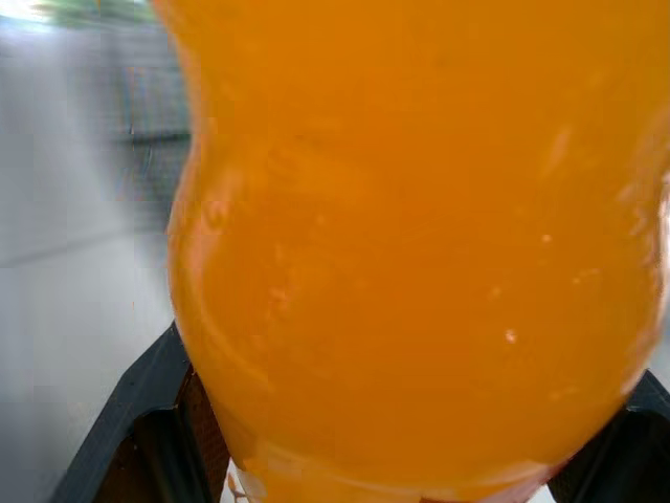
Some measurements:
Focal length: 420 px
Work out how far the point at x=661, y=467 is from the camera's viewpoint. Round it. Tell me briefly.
About 6 cm.
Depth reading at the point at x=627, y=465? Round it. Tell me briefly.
About 6 cm from the camera.
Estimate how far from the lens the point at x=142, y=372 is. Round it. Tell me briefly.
Estimated at 7 cm.
